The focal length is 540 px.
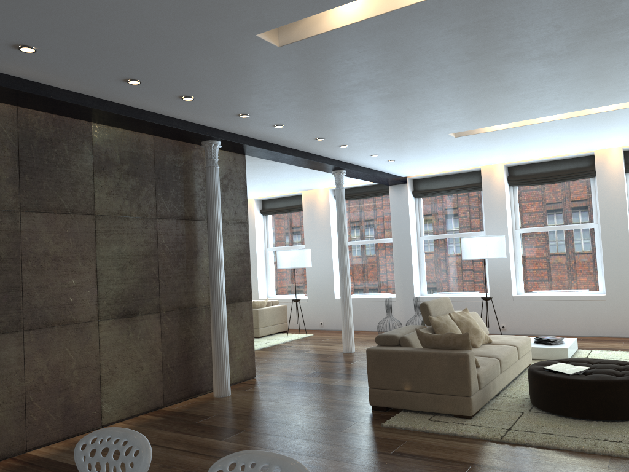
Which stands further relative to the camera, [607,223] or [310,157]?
[607,223]

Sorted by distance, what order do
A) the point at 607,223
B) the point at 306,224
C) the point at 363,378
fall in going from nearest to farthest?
the point at 363,378 → the point at 607,223 → the point at 306,224

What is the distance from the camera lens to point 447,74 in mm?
4685

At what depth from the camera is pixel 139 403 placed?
5487 millimetres

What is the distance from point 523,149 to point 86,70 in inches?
254

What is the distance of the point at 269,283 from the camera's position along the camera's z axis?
506 inches

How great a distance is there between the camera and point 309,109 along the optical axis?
18.2 feet

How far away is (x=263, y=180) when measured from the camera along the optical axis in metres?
10.0

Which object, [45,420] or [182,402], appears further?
[182,402]

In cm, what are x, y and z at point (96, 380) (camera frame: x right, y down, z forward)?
(-204, 135, 510)

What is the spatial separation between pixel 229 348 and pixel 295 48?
3.94 m

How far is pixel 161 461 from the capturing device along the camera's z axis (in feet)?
13.5

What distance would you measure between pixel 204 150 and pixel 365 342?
187 inches

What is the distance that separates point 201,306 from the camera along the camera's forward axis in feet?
20.7

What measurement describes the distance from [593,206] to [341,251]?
14.3 ft

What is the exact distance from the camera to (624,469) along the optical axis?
138 inches

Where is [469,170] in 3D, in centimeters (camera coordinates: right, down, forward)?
(288, -121, 1010)

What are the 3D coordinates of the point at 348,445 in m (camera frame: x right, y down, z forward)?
(0.27, 1.64, 4.25)

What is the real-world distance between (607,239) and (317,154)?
4.91m

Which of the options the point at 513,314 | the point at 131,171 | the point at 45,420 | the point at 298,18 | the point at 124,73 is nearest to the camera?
the point at 298,18

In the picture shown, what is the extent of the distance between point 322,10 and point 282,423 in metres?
3.49

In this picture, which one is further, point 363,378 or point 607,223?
point 607,223

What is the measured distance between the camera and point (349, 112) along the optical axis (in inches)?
225
